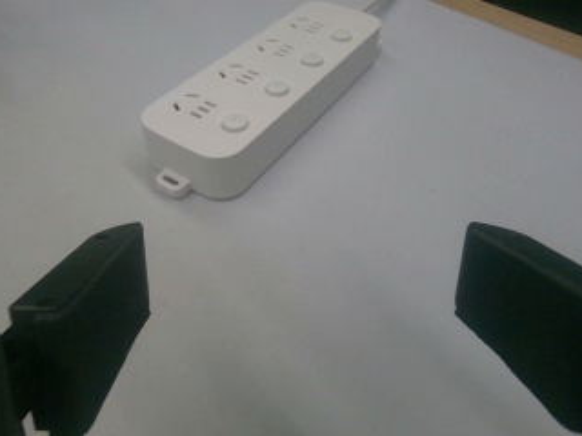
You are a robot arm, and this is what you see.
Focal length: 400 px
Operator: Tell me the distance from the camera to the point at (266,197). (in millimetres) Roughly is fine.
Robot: 221 millimetres
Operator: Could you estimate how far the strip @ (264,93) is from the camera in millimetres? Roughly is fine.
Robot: 229 millimetres
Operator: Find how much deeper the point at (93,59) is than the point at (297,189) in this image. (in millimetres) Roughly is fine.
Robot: 76 millimetres
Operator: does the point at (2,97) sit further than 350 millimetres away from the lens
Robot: no
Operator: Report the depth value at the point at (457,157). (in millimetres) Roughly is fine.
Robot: 254 millimetres
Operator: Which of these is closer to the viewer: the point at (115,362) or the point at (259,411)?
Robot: the point at (115,362)
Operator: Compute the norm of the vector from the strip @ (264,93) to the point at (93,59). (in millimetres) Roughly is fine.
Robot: 170 millimetres
